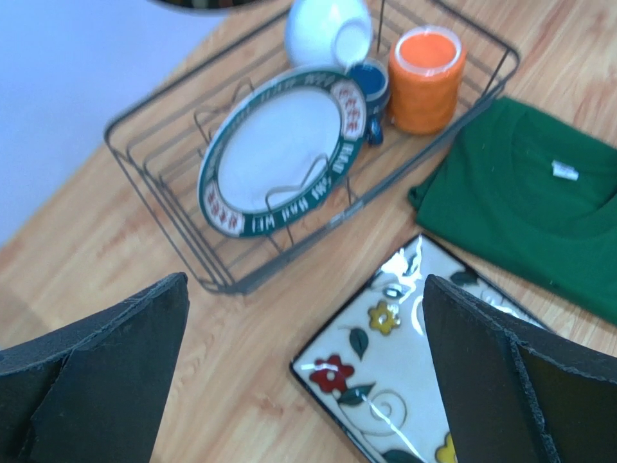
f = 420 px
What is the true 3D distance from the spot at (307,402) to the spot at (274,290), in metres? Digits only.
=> 0.126
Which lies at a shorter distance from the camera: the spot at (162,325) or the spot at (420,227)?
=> spot at (162,325)
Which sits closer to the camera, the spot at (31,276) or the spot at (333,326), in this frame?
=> spot at (333,326)
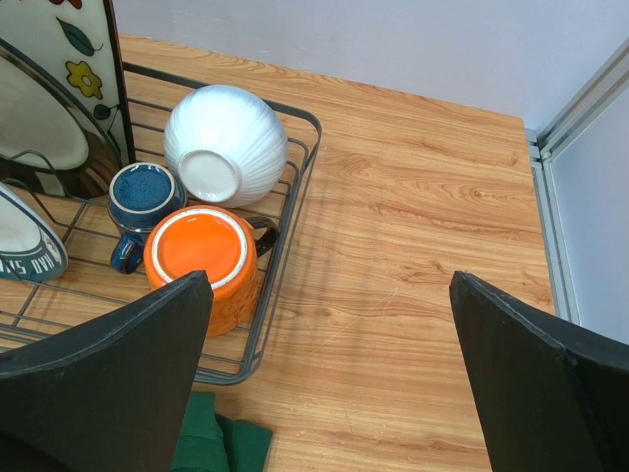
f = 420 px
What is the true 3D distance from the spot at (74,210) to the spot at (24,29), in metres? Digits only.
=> 0.171
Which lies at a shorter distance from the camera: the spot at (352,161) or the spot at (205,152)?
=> spot at (205,152)
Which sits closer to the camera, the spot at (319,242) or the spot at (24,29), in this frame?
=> spot at (24,29)
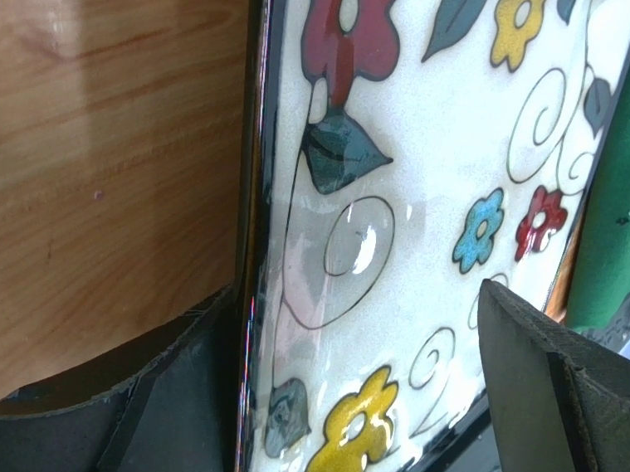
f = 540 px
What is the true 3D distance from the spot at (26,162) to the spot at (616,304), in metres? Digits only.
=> 0.353
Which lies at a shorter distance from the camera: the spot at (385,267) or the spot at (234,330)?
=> spot at (234,330)
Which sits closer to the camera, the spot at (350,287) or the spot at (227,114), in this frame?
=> spot at (227,114)
